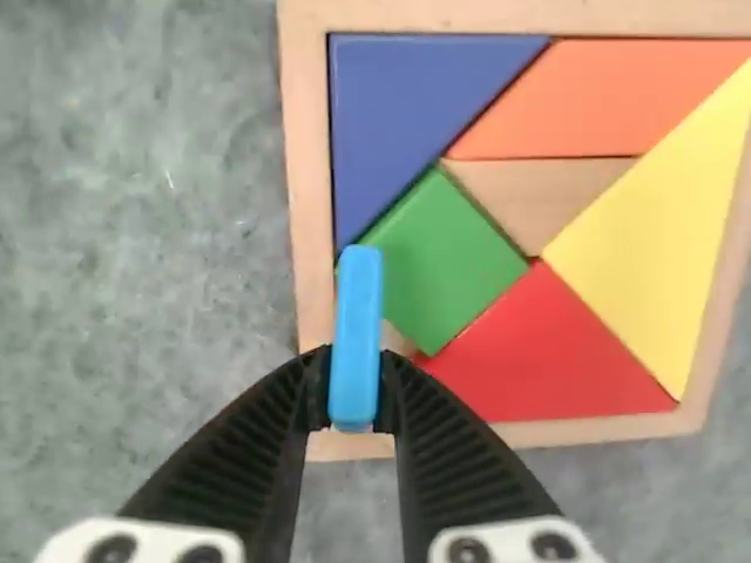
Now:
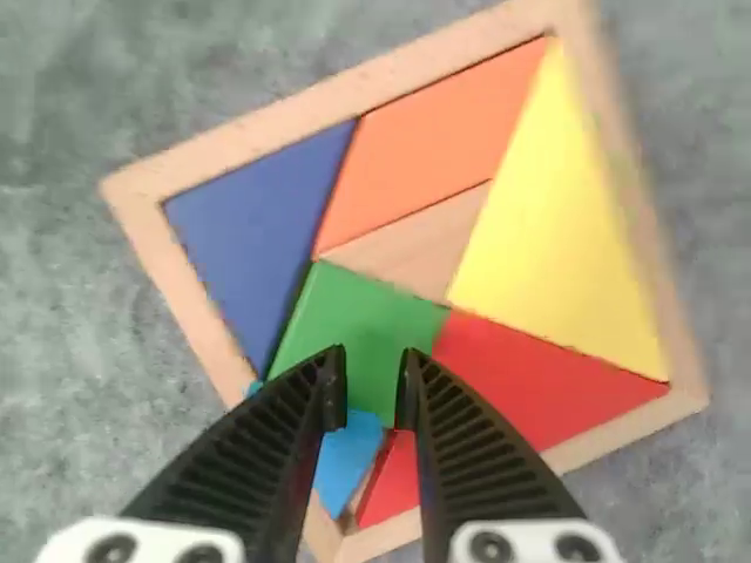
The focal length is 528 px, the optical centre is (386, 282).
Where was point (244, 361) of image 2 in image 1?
[330, 231]
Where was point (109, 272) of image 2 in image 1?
[231, 85]
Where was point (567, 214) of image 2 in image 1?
[678, 220]
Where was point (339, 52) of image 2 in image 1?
out of view
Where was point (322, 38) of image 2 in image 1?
out of view
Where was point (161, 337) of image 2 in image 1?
[249, 173]
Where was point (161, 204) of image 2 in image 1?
[326, 35]
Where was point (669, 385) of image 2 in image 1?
[678, 404]
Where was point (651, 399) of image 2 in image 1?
[657, 412]
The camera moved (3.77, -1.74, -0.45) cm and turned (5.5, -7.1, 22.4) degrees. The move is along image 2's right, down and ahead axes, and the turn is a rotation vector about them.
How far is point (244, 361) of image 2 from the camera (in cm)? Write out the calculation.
In image 1: (330, 231)
Lens distortion: small
Without the rotation = (330, 231) rotated by (-5.5, 7.1, -22.4) degrees = (389, 293)
Disparity in x = 389 - 244 = 145 px
Pixels from centre = 389 - 386 = 3 px
Depth = (focal length * move right - pixels from centre * move ahead) / disparity = (528 * 3.77 - 3 * (-0.45)) / 145 = (1990.56 - (-1.35)) / 145 = 1991.91 / 145 = 13.7 cm
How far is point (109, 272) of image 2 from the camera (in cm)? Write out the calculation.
In image 1: (231, 85)
Lens distortion: small
Without the rotation = (231, 85) rotated by (-5.5, 7.1, -22.4) degrees = (252, 202)
Disparity in x = 252 - 109 = 143 px
Pixels from centre = 252 - 386 = -134 px
Depth = (focal length * move right - pixels from centre * move ahead) / disparity = (528 * 3.77 - (-134) * (-0.45)) / 143 = (1990.56 - 60.3) / 143 = 1930.26 / 143 = 13.5 cm
